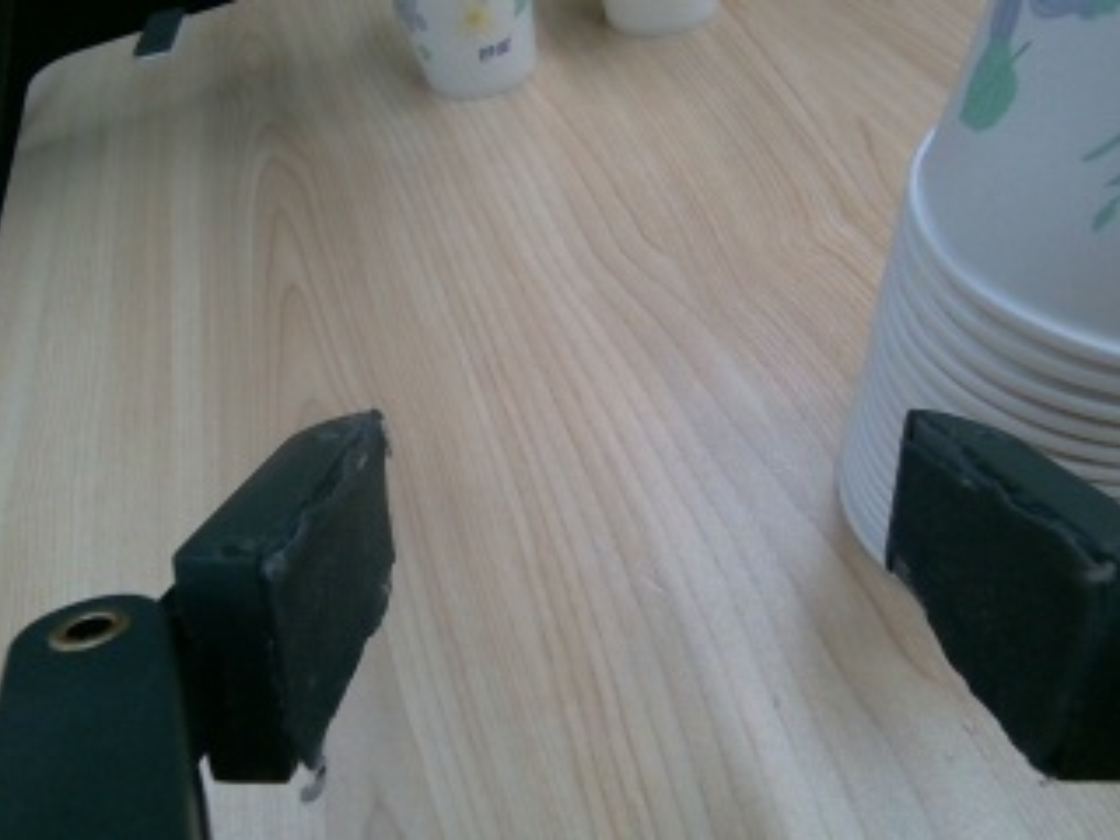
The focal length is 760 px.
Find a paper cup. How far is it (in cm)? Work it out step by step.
Location: (460, 75)
Edge pixels: (414, 49), (533, 49)
Size in pixels = 533 - 414 = 119 px
Physical size ~ 5.2 cm
Distance from the camera = focal length * physical size / size in pixels = 760 * 5.2 / 119 = 33.2 cm
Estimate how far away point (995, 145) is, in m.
0.10
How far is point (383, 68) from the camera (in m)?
0.37
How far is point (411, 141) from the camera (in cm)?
32.7
